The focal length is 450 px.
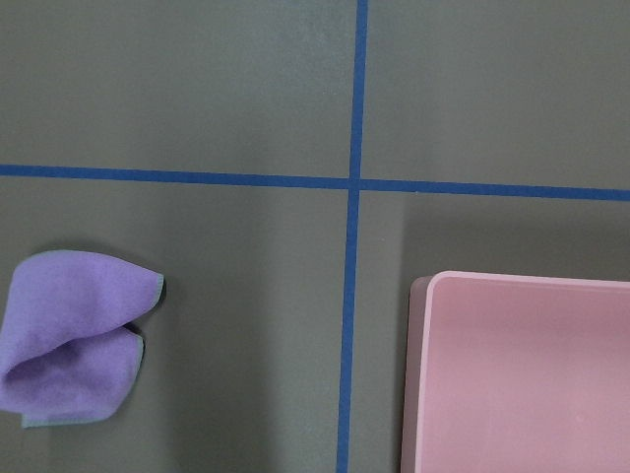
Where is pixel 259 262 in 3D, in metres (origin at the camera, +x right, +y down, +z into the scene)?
(-0.051, 0.025, 0.411)

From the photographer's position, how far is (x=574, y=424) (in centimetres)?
40.2

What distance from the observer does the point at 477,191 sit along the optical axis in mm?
413

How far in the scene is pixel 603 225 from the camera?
16.18 inches

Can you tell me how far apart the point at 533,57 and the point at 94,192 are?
1.379 feet

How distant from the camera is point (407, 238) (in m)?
0.41

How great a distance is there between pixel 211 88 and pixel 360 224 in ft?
0.61

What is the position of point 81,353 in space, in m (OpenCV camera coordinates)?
(-0.196, 0.098, 0.379)

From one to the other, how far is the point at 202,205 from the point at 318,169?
11.0cm

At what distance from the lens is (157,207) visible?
0.41 m

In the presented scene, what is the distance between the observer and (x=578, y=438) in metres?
0.40

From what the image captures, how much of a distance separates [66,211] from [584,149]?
47.5 centimetres

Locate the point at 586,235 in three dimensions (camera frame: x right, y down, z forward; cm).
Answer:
(24.4, 0.0, 41.1)

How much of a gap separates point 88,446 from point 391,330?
0.956ft

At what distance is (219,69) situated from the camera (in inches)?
16.45

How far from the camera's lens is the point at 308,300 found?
0.41m

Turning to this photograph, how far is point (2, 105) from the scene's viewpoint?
417 millimetres

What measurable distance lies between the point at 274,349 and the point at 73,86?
0.30 metres
